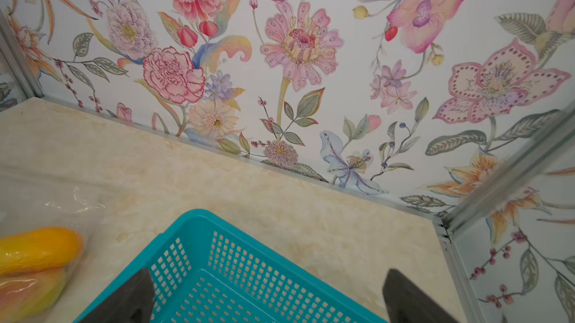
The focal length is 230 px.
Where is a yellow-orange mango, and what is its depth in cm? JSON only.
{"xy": [33, 251], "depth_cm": 30.9}
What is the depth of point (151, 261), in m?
0.289
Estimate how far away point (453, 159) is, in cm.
50.1
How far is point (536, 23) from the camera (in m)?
0.347
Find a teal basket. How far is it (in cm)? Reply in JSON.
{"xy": [242, 310], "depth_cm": 35.3}
